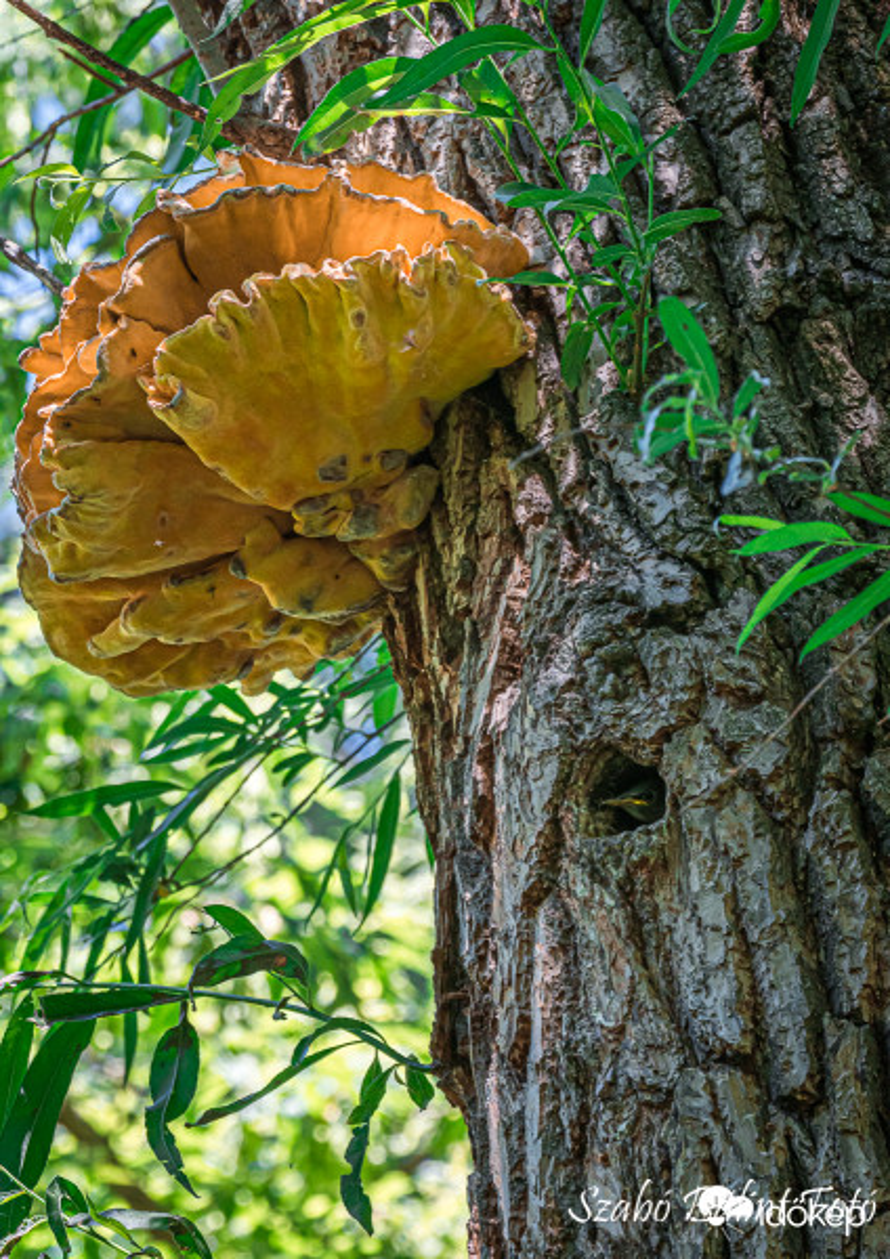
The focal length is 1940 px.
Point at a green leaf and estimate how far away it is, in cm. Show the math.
Position in the image: (173, 1094)
Opposite edges: (166, 1169), (183, 1004)
Apparent size = √((183 − 166)² + (1169 − 1004)²) = 166 px
Actual size ≈ 8.2 cm
Depth = focal length × actual size / apparent size = 1940 × 8.2 / 166 = 95.8 cm
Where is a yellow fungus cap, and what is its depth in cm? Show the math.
Position in the image: (252, 420)
Opposite edges: (80, 668), (420, 177)
Apparent size = √((420 − 80)² + (668 − 177)²) = 597 px
Actual size ≈ 27.4 cm
Depth = focal length × actual size / apparent size = 1940 × 27.4 / 597 = 89.0 cm
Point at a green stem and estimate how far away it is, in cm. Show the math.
Position in the image: (250, 999)
Opposite edges: (57, 987), (431, 1062)
Apparent size = √((431 − 57)² + (1062 − 987)²) = 381 px
Actual size ≈ 18.7 cm
Depth = focal length × actual size / apparent size = 1940 × 18.7 / 381 = 95.2 cm
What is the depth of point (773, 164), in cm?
91.0
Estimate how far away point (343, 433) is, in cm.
89.5
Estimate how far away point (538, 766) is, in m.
0.83
